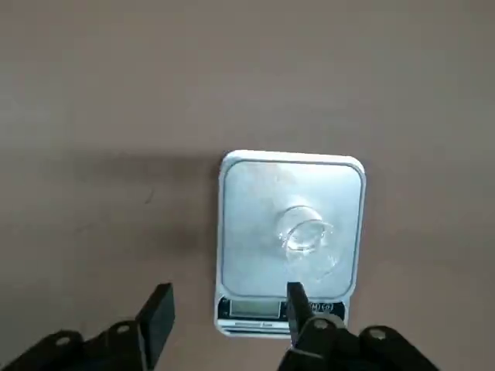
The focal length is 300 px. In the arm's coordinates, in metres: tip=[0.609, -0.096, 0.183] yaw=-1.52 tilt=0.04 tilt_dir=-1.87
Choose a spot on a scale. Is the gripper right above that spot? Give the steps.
Scale: pixel (291, 206)
Going straight down, the gripper lands at: (235, 224)
Offset right in the image ≈ 0.054 m
Offset up in the image ≈ 0.017 m
Image right, in the arm's axes = (cos(yaw), sin(yaw)) = (cos(-1.52), sin(-1.52)) = (0.051, -0.999)
Image up, in the arm's axes = (-sin(yaw), cos(yaw)) = (0.999, 0.051)
Move = offset right × image right + offset up × image up = 0.054 × (0.051, -0.999) + 0.017 × (0.999, 0.051) = (0.020, -0.053) m
Goal = tip + move = (0.609, -0.096) + (0.020, -0.053) = (0.629, -0.149) m
Length of the move = √(0.020² + (-0.053)²) = 0.057 m
Lined up (within 0.02 m)? 0.057 ≥ 0.02, so no
